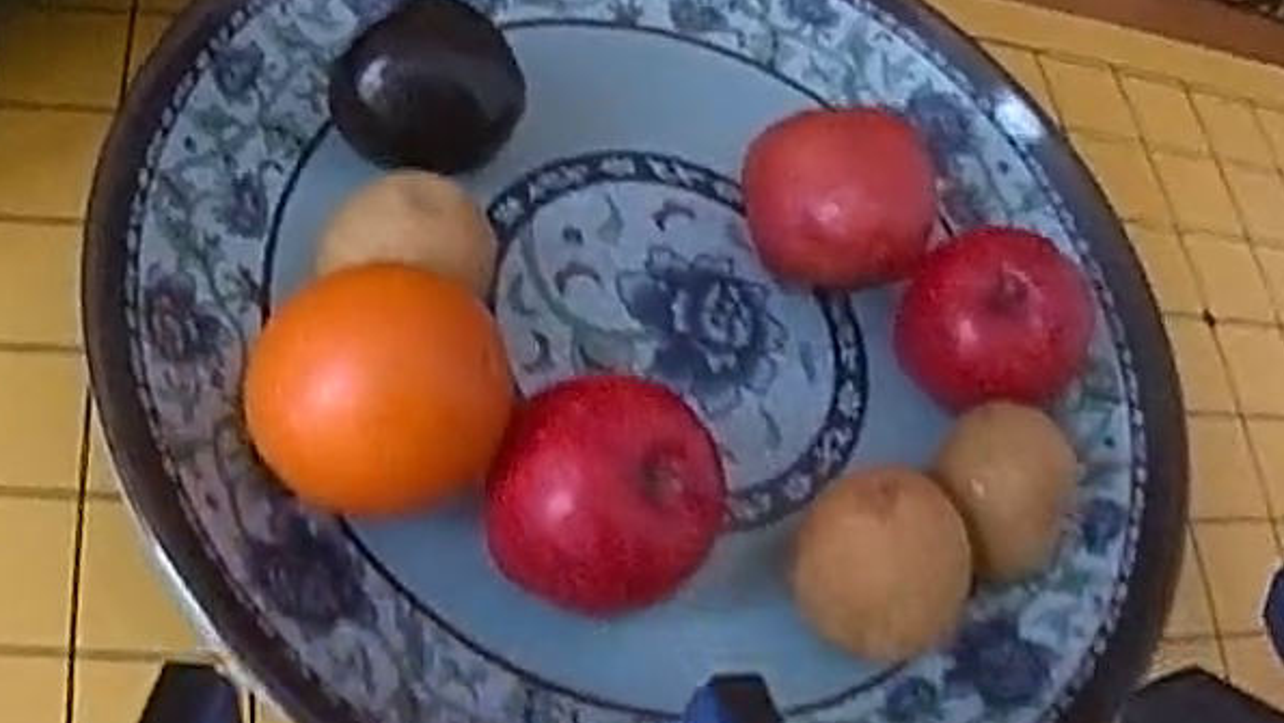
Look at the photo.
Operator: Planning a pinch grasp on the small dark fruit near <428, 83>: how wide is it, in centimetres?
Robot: 2.8 centimetres
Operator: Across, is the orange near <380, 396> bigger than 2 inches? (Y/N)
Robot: N
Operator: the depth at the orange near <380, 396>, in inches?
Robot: 5.9 inches
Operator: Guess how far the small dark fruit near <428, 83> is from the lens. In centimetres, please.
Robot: 19.0 centimetres
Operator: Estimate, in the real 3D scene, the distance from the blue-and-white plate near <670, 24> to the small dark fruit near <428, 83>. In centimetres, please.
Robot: 6.4 centimetres
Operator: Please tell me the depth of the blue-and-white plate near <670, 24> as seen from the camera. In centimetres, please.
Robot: 23.2 centimetres
